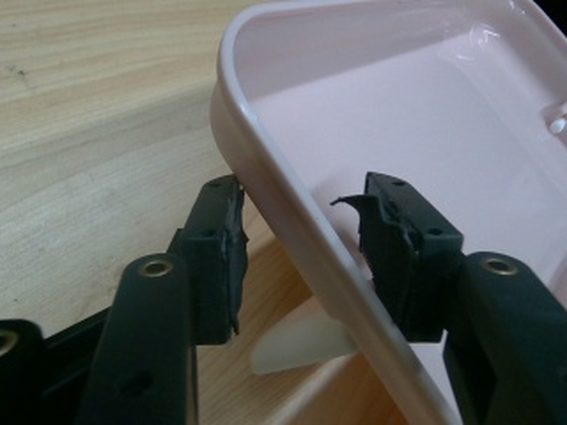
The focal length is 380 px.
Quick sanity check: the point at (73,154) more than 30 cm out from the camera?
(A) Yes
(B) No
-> (B)
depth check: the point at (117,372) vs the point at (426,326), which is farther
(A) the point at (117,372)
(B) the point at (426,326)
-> (B)
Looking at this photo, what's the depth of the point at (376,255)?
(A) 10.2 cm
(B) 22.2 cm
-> (A)
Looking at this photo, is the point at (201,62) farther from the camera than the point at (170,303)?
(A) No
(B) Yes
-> (B)
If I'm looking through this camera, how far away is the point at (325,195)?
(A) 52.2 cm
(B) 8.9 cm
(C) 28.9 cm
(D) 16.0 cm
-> (D)
